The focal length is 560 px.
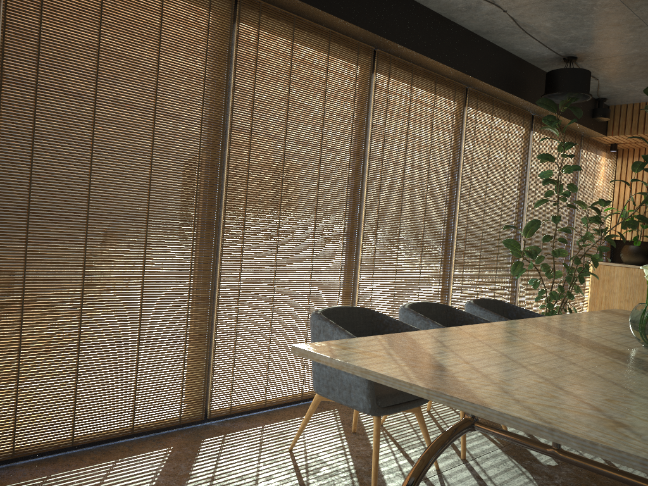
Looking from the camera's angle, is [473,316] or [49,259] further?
[473,316]

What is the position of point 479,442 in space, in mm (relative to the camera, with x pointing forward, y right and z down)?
(4071, 1127, 1448)

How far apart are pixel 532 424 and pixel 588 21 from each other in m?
4.54

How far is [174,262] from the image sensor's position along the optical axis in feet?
12.3

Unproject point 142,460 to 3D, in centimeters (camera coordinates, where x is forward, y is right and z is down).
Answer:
(334, -108, 130)

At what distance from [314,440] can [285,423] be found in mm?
353

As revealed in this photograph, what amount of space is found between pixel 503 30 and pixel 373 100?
5.17ft

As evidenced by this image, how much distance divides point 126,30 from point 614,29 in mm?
4306

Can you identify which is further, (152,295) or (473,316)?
(473,316)

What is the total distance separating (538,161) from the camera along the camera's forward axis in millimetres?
7140

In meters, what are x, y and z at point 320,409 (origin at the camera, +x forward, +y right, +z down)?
(4.53, -0.03, 1.35)

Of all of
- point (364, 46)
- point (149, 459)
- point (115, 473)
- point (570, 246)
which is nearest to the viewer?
point (115, 473)

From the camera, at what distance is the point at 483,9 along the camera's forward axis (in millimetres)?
4955

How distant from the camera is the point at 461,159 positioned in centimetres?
600

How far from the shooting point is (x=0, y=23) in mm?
2968

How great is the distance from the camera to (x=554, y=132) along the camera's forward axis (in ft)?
22.9

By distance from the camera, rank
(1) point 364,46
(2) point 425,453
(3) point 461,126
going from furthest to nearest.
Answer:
(3) point 461,126 → (1) point 364,46 → (2) point 425,453

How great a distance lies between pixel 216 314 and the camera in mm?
4008

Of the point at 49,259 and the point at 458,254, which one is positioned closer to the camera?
the point at 49,259

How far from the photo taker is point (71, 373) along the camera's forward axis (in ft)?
11.0

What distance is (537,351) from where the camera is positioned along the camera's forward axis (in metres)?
2.82

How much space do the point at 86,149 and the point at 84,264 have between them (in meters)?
0.68

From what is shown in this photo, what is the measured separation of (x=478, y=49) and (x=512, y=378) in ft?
14.0
